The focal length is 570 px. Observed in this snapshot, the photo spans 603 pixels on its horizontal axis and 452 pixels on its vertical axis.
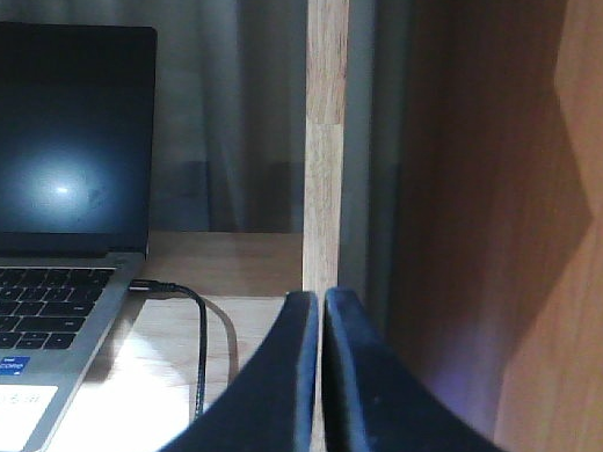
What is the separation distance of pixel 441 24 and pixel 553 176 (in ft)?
0.892

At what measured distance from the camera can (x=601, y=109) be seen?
0.307 metres

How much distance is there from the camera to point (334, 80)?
243 mm

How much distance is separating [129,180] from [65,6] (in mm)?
202

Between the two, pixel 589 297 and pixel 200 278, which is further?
pixel 200 278

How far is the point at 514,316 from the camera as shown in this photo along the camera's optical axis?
1.475ft

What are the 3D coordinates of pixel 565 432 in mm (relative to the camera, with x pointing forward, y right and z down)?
(397, 178, 140)

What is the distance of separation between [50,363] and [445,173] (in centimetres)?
40.1

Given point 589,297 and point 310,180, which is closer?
point 310,180

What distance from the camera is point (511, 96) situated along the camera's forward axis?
1.305 ft

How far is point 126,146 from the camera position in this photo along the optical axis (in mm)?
540

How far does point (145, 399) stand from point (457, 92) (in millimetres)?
357

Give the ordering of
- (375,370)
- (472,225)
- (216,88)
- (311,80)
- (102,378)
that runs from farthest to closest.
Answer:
(216,88) → (472,225) → (102,378) → (311,80) → (375,370)

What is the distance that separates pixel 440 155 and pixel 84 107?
1.177 ft

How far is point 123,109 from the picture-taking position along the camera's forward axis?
0.540m

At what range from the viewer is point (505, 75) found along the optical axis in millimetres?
411

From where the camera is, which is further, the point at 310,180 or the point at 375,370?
the point at 310,180

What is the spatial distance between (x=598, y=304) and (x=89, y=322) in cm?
34.3

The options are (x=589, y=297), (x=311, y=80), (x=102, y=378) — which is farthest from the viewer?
(x=102, y=378)

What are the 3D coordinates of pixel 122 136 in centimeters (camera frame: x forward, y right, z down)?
(54.0, -16.7, -8.4)

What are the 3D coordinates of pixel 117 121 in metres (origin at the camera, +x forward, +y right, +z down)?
(0.539, -0.172, -0.099)

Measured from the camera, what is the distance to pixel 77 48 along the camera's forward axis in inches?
21.28

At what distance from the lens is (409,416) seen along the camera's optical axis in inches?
2.93
